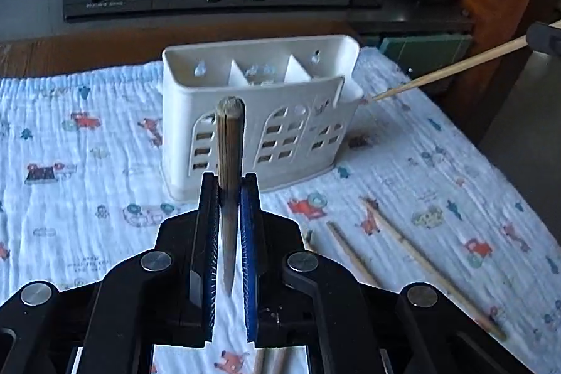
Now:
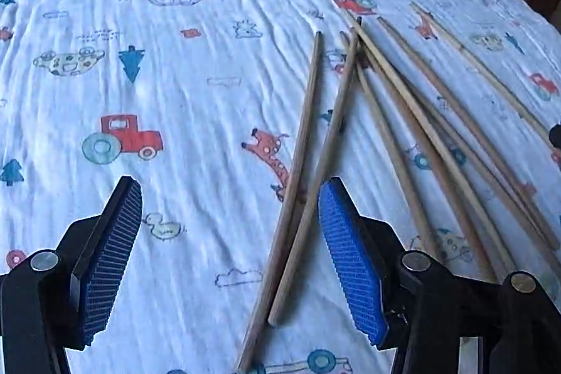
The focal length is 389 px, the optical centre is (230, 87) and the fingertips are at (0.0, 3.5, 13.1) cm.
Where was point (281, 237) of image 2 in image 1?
out of view
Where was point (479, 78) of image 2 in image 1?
[414, 266]
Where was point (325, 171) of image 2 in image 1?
out of view
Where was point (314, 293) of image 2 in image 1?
out of view
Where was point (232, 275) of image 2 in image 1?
out of view
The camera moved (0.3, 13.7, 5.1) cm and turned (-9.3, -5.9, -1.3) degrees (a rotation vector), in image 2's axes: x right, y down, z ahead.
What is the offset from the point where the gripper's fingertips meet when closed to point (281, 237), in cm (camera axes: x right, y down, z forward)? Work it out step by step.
Match in image 1: out of view, so can't triangulate
Depth: about 17.9 cm
Right of the camera: about 2.5 cm
Down from the camera: about 7.3 cm
Offset = (right, down, depth) - fingertips = (2.5, 7.3, 17.9) - (0.0, 3.5, 13.1) = (2.5, 3.8, 4.8) cm
Would closing now pinch that exact spot? no
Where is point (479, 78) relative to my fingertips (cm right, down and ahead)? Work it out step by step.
Match in image 1: (414, 266)
Lens distortion: too large to triangulate
Depth: about 28.3 cm
Right of the camera: about 21.3 cm
Down from the camera: about -0.8 cm
Offset = (right, down, depth) - fingertips = (21.3, -0.8, 28.3) - (0.0, 3.5, 13.1) = (21.3, -4.3, 15.2) cm
Would closing now pinch that exact spot? no
